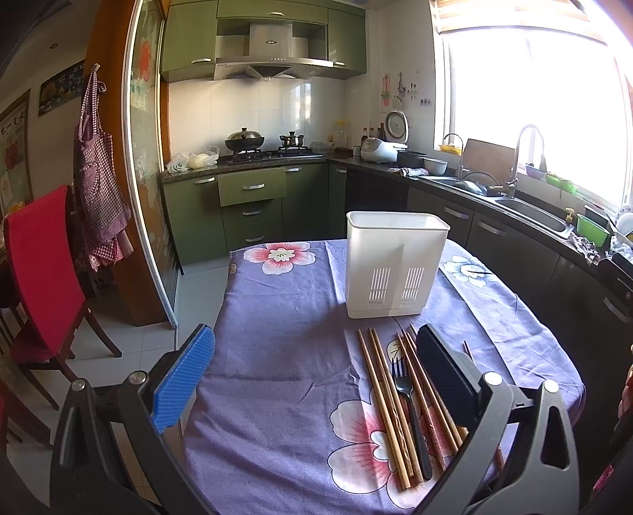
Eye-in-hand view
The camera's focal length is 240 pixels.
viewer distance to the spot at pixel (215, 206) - 64.5 inches
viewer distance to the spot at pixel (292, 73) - 67.7 inches
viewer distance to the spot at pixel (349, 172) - 63.3 inches
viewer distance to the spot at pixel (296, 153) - 75.6 inches
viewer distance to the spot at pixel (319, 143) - 89.4 inches
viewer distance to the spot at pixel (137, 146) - 37.7 inches
